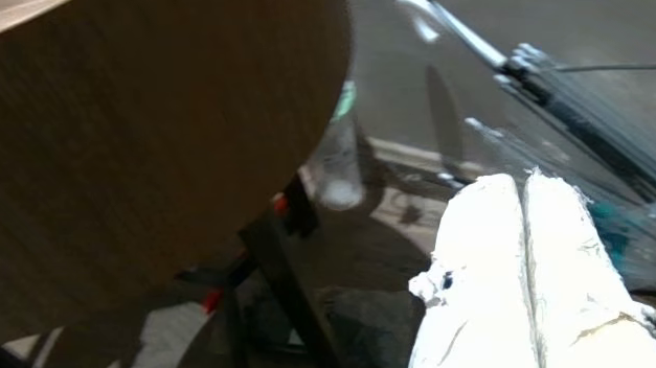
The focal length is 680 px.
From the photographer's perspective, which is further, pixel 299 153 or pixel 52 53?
pixel 299 153

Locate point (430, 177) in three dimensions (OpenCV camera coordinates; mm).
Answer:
(141, -8, 920)

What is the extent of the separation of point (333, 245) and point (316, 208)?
0.222ft

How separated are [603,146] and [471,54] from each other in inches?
7.17

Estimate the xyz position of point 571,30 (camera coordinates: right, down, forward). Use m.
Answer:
(0.232, -0.147, 0.628)

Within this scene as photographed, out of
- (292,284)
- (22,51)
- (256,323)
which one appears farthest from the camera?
(256,323)

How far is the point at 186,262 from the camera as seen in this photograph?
0.367m

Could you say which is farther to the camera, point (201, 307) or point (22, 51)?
point (201, 307)

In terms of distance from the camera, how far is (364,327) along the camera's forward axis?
836 mm

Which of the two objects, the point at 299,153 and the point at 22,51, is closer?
the point at 22,51

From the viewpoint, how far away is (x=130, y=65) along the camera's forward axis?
0.940 ft

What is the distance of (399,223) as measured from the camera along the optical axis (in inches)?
36.67

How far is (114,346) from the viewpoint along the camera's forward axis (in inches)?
35.09

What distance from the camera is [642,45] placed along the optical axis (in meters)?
0.601

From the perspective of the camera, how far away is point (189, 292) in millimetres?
914

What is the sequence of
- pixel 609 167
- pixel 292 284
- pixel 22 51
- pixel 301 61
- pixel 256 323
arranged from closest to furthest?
pixel 22 51 < pixel 301 61 < pixel 292 284 < pixel 609 167 < pixel 256 323

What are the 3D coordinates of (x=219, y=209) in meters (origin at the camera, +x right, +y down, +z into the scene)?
(-0.053, 0.014, 0.360)

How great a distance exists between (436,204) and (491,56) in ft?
1.021

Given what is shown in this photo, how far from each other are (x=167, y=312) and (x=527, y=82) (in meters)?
0.542

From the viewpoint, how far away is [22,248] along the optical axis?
0.316 meters

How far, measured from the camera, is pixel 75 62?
272mm

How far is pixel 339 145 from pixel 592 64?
36.9cm

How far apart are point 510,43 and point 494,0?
0.051m
